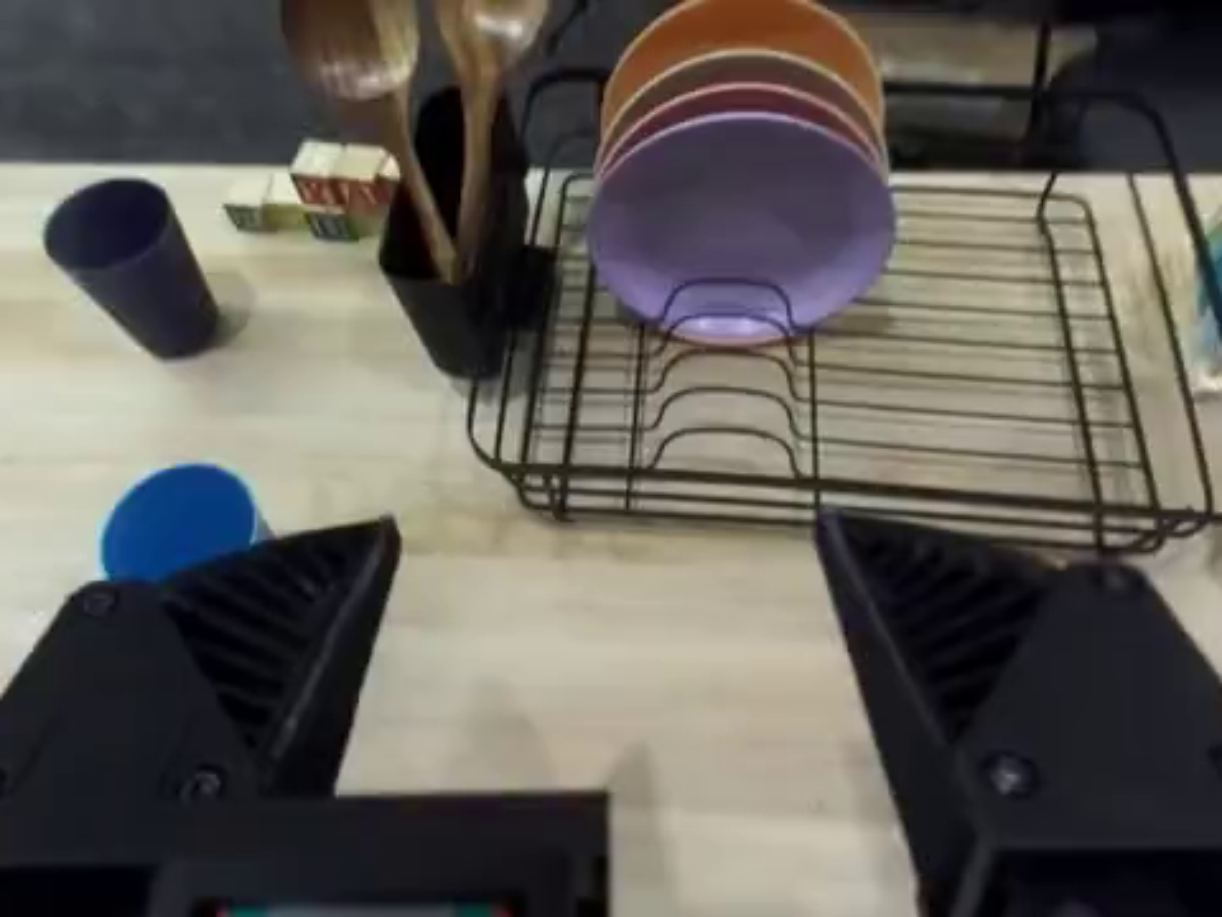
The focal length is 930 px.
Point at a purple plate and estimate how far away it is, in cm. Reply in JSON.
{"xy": [744, 205], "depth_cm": 54.0}
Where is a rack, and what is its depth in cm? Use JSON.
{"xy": [981, 408], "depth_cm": 58.4}
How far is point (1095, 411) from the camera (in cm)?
57.8
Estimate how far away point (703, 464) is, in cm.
57.1
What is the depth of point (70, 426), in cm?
60.2
